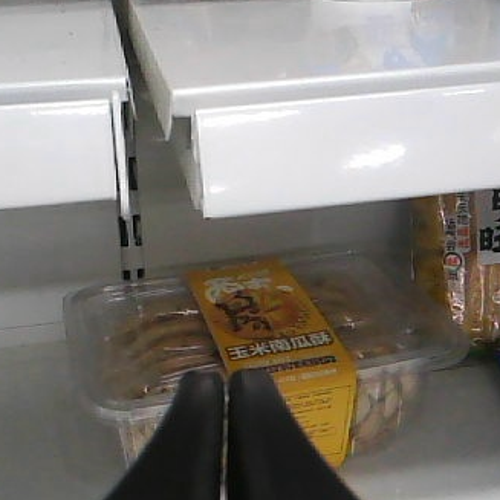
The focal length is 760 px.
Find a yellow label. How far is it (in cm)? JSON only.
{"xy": [263, 321], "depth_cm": 47.8}
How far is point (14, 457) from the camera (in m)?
0.510
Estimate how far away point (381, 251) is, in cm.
64.4
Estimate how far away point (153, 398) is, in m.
0.423
